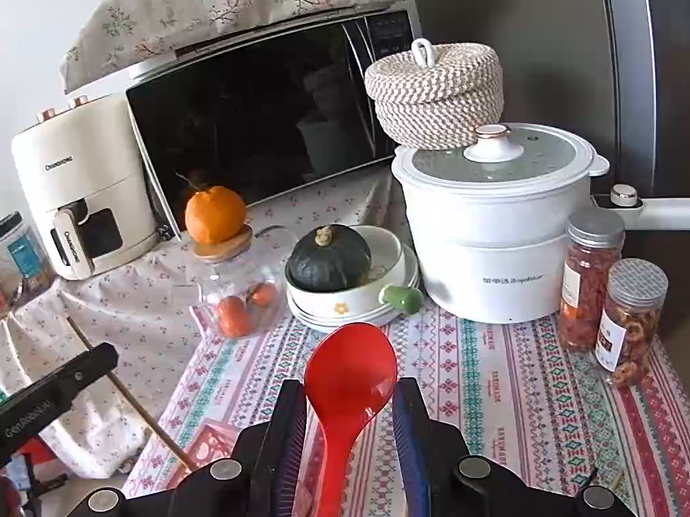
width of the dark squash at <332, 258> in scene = 10cm
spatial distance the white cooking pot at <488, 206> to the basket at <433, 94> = 14cm
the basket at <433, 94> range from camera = 39cm
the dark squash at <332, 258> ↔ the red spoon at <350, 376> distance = 37cm
